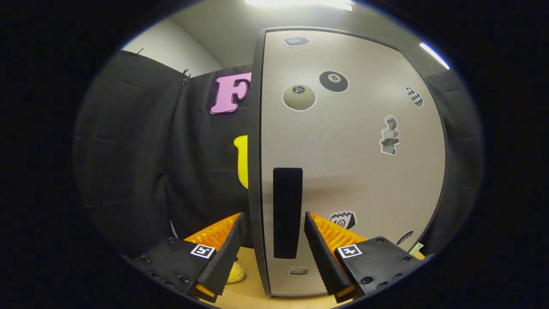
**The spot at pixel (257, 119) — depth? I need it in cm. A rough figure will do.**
18

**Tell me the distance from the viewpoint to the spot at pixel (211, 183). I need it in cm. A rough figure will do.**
75

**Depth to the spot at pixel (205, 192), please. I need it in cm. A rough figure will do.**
75

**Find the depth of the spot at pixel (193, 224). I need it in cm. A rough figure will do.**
76

